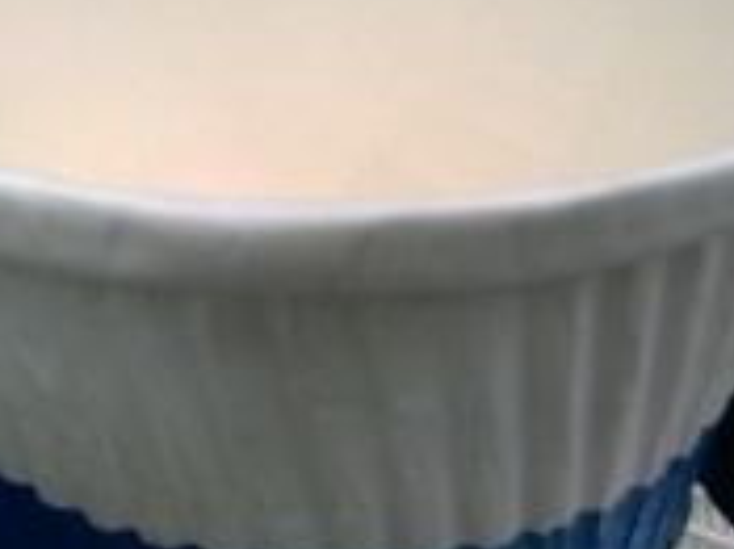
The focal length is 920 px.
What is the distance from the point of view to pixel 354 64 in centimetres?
9.9

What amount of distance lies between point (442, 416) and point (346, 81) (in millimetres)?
55

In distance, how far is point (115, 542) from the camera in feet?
0.20

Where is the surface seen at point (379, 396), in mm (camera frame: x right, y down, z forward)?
(0, 7, 52)

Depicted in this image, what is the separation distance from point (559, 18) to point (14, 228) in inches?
2.56

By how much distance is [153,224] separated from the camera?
0.04m

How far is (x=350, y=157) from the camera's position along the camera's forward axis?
4.04 inches

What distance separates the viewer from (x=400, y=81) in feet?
0.33

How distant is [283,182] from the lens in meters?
0.10

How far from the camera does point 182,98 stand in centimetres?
9.5

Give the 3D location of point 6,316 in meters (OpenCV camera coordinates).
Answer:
(-0.021, 0.002, 0.051)

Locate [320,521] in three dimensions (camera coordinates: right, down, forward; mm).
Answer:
(-3, 15, 57)

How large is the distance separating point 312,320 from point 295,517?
0.60 inches

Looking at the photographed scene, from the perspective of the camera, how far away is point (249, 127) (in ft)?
0.33

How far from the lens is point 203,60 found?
95 mm

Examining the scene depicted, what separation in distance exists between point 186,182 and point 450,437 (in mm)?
53
